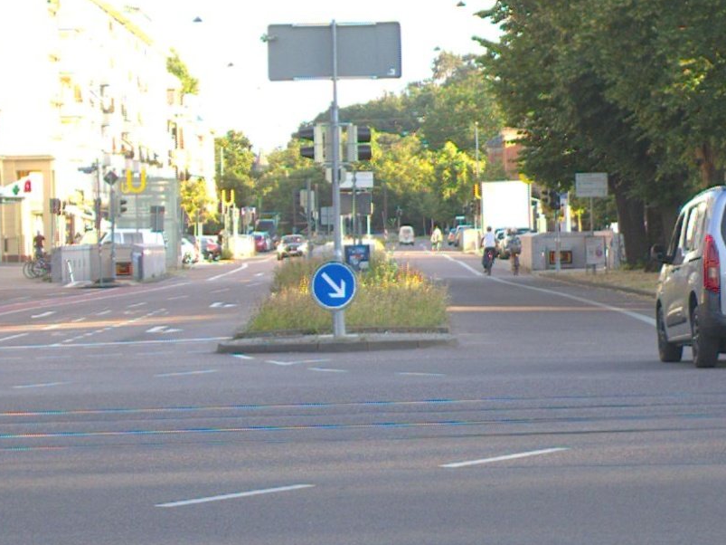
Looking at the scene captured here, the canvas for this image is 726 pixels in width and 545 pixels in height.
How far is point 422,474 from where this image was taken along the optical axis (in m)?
19.4

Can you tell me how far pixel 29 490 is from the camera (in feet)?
60.6

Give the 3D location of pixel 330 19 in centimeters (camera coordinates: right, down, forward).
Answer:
(-49, -374, 4617)

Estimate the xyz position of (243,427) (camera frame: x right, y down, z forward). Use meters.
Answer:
(-0.94, 1.21, 24.33)

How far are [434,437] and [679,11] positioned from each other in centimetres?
3822

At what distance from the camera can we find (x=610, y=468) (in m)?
19.5

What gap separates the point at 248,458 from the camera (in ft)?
67.7

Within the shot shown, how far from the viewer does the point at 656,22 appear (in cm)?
6401

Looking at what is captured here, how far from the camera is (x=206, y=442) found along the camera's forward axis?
22682 mm

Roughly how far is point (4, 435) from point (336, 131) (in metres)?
22.4

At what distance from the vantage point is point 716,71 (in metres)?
59.1

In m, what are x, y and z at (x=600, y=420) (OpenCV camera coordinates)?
(1.84, 1.14, 24.04)

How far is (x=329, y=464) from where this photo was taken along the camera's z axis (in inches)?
798

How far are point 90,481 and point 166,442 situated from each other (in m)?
3.60

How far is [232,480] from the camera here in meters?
19.2
